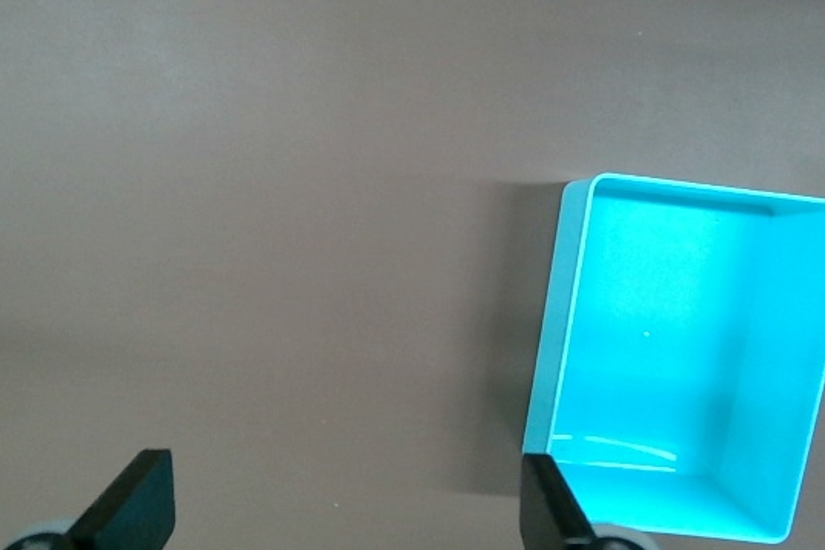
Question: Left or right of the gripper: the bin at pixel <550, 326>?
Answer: right

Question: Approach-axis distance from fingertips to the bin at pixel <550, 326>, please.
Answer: Around 41.1 cm forward.

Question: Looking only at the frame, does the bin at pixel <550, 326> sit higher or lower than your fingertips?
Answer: The bin at pixel <550, 326> is higher in the frame.

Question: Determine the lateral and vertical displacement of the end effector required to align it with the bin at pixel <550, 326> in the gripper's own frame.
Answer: Move 16.9 cm right and 6.2 cm down.

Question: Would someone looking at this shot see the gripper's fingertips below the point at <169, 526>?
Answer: No.

